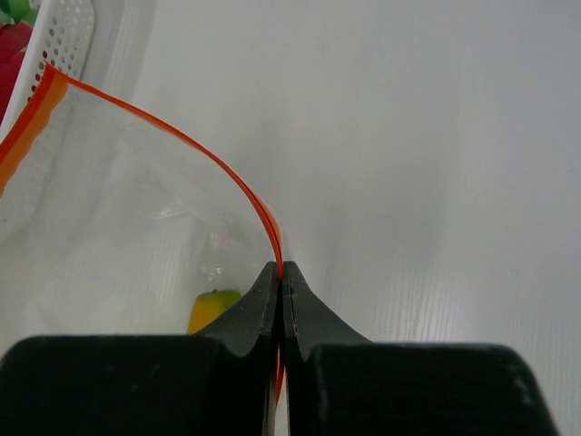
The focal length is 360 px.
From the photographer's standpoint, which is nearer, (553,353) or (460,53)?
(553,353)

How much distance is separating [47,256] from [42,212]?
0.175 ft

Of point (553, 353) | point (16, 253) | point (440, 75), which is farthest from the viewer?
point (16, 253)

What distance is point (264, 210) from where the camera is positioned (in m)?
0.36

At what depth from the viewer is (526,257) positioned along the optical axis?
1.046 ft

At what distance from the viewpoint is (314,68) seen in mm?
371

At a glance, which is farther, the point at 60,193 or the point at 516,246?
the point at 60,193

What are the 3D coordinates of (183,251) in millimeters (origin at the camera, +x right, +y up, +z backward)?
(-112, -32, -375)

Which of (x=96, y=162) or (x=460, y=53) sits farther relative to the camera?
(x=96, y=162)

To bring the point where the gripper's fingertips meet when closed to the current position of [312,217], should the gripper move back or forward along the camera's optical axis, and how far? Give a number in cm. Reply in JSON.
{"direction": "forward", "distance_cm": 19.8}

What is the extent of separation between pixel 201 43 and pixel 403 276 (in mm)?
327

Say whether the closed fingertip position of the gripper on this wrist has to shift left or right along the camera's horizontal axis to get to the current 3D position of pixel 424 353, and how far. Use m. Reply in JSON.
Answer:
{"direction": "right", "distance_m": 0.016}

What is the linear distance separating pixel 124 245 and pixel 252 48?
0.25 metres

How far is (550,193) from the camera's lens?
325mm

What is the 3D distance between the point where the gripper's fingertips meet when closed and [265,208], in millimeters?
211

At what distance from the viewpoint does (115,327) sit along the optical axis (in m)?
0.36

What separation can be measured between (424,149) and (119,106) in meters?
0.33

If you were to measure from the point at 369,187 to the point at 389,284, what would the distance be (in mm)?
94

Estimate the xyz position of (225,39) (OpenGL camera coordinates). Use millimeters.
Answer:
(-71, 200, -389)

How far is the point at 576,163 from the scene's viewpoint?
327 millimetres

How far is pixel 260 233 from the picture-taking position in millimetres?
370

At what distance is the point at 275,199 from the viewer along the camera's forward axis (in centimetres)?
35.4

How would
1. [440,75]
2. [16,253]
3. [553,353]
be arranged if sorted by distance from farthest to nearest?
[16,253] → [440,75] → [553,353]

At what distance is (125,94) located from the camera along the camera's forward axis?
1.288 ft

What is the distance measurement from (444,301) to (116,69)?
42.3 cm

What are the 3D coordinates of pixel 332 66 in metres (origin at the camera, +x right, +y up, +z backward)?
(0.044, 0.161, -0.369)

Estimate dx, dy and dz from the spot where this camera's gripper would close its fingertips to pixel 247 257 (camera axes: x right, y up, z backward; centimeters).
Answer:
(-4.1, -1.8, -22.2)
